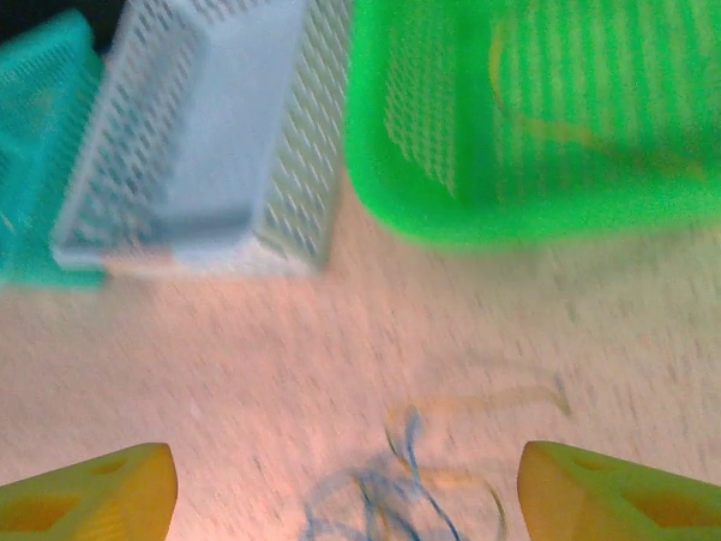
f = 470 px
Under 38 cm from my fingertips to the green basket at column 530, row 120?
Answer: Yes
